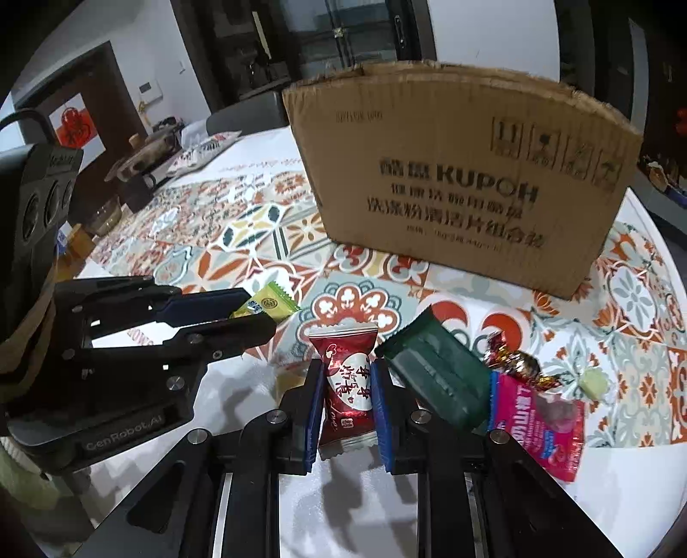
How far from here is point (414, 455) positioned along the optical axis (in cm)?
6.5

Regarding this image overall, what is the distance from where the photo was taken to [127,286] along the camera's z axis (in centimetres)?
11.2

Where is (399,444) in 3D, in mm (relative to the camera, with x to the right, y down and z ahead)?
(15, 44, 68)

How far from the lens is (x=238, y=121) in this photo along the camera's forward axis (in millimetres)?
728

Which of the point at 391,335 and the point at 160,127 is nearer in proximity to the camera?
the point at 391,335

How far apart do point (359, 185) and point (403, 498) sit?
209 mm

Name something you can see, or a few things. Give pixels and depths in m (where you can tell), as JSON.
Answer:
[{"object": "pink packet", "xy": [541, 416], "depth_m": 0.105}, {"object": "pale green sweet", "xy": [595, 384]}, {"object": "dark green packet", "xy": [438, 374], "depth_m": 0.149}, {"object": "red candy packet", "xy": [347, 386], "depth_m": 0.106}, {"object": "foil-wrapped sweet", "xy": [515, 363], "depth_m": 0.135}, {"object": "glass bowl", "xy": [103, 217]}]

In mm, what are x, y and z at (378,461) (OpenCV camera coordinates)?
(18, 99, 135)

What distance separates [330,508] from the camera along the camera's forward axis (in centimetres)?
12.0

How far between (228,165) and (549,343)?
66.7 centimetres

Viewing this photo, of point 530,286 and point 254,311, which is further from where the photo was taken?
point 530,286

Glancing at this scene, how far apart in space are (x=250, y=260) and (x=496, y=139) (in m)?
0.251

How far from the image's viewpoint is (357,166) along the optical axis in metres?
0.167

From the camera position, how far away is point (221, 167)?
0.527m

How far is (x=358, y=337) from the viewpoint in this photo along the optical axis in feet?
0.407

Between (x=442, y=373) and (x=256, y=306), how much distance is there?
11.7 cm

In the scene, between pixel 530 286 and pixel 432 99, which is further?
pixel 530 286

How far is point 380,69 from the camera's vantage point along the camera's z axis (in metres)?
0.200
